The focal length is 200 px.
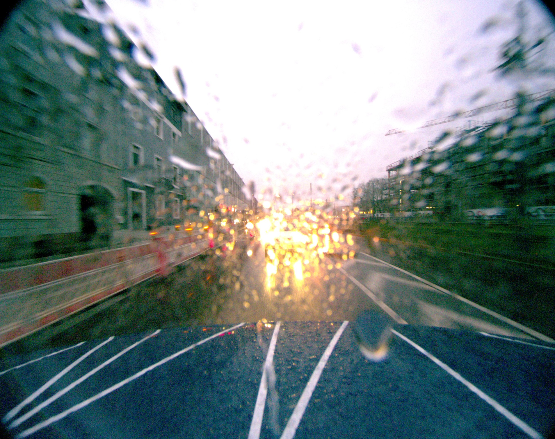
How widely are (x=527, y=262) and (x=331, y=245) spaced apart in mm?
6608

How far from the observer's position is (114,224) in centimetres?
1384

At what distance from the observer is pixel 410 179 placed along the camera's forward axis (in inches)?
2555

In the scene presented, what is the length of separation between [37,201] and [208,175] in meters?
26.6

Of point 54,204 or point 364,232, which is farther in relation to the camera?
point 364,232

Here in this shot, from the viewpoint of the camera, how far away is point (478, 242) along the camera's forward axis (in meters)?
11.3

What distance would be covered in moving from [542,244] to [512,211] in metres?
5.43

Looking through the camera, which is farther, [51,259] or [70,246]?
[70,246]

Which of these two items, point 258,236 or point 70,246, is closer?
point 70,246

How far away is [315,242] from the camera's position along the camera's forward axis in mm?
11984

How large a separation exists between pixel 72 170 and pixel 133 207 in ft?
21.2

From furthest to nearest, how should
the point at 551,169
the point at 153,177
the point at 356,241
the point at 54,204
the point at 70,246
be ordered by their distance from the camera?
the point at 551,169, the point at 356,241, the point at 153,177, the point at 70,246, the point at 54,204

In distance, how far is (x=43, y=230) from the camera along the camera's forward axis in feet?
31.1

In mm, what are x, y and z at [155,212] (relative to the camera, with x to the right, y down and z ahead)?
(-11303, -622, 18716)

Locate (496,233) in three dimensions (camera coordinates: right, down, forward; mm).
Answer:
(18069, 1168, 16275)

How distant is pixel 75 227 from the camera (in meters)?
11.0

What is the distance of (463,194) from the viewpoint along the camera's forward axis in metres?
46.3

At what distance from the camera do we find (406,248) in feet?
33.9

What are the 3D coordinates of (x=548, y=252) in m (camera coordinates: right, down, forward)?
(11.36, 1.37, 8.23)

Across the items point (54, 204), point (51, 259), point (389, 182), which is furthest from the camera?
point (389, 182)

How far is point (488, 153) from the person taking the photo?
41.3 m

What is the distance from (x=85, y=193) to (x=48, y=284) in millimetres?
13020

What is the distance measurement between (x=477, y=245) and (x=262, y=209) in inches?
530
